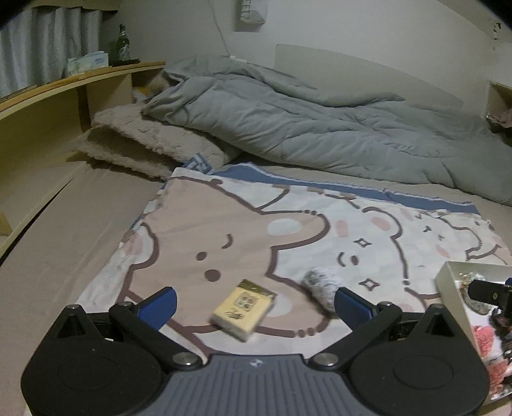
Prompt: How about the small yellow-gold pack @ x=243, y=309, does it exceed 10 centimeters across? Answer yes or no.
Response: no

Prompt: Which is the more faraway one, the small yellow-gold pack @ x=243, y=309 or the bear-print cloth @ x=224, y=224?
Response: the bear-print cloth

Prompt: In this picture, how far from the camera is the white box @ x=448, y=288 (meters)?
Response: 0.303 meters

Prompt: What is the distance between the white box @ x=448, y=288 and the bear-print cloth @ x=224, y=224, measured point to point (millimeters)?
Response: 430 millimeters

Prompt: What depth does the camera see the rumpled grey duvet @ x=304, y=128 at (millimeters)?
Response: 658 millimeters

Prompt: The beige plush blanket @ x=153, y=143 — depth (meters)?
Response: 0.544 meters

